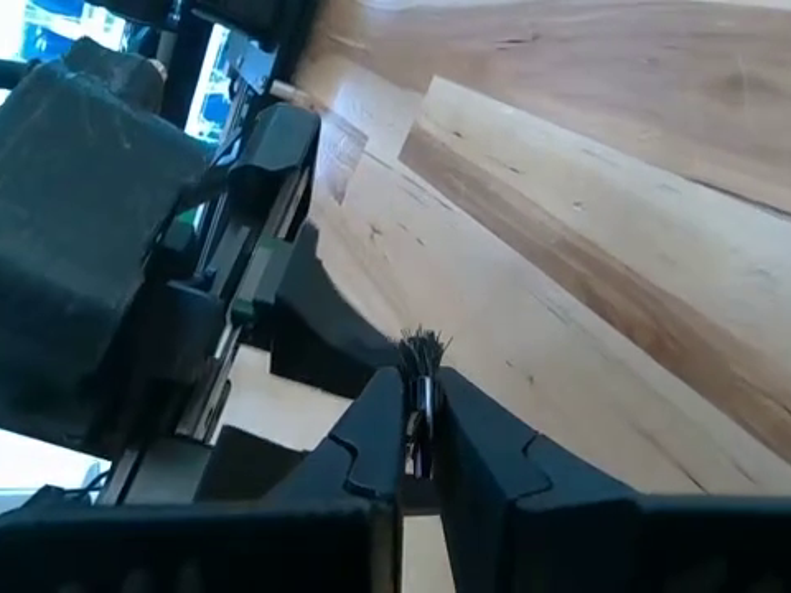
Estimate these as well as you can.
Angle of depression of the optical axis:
33 deg
